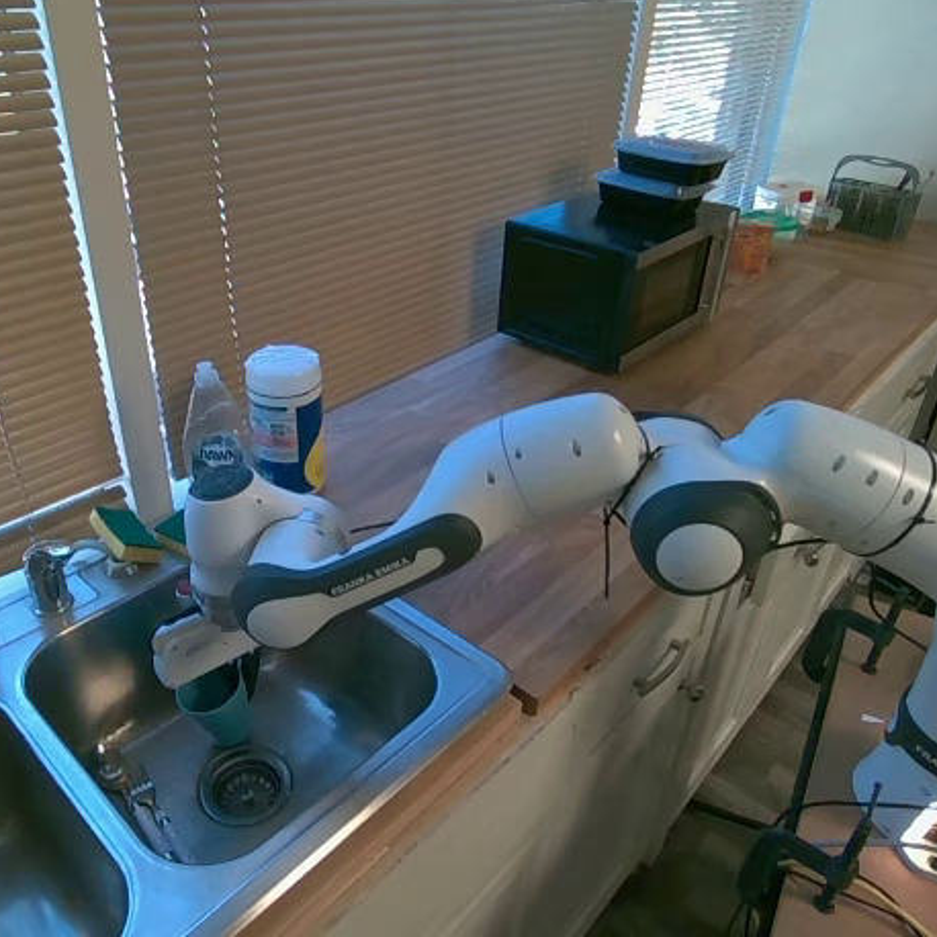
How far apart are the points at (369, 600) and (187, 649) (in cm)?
27.3
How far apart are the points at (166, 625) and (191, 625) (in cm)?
2.9
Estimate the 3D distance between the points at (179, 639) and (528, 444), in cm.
45.1
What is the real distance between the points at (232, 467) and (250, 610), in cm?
16.7
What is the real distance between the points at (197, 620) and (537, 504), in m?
0.418
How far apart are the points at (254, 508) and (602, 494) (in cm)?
34.8
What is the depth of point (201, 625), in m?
0.936
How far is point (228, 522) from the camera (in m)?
0.854
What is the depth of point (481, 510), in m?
0.755
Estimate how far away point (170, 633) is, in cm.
92.6
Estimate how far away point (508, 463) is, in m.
0.752
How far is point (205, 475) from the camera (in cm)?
88.1
